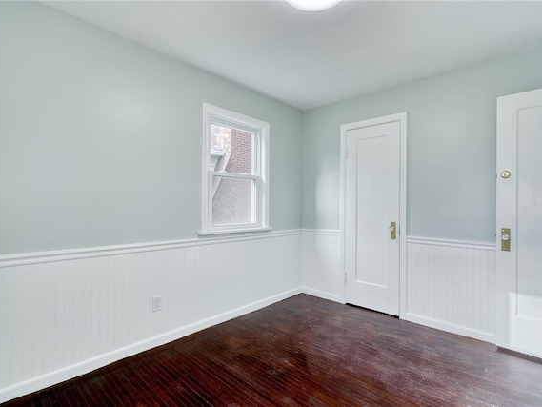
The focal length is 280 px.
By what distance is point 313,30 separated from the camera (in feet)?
7.06

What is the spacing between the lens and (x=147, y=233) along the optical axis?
247 cm

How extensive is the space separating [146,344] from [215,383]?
817 millimetres

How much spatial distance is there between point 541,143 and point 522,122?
227mm

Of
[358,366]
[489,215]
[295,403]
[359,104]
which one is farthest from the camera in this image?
[359,104]

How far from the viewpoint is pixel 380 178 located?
3280mm

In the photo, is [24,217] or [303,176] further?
[303,176]

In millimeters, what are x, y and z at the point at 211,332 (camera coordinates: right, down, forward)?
(-577, 1262, 2772)

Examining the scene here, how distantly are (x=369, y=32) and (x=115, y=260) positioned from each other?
2.69m

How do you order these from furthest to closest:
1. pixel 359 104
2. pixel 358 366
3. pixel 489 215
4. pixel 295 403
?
pixel 359 104
pixel 489 215
pixel 358 366
pixel 295 403

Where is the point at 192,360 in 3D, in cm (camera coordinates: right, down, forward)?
(-62, 126, 226)

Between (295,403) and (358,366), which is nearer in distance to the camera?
(295,403)

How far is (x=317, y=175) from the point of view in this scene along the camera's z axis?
12.7ft

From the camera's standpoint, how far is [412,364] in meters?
2.18

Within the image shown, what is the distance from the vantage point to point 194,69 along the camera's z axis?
9.11ft

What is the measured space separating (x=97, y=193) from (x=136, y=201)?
296mm

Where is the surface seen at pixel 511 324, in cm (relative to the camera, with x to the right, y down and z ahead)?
(207, 104, 238)

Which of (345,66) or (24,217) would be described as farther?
(345,66)

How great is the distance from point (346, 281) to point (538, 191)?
2095mm

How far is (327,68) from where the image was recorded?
2.74 metres

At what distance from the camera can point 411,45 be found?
2.35 meters

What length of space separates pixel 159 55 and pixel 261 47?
0.92 metres

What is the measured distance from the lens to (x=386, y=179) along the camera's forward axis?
323cm
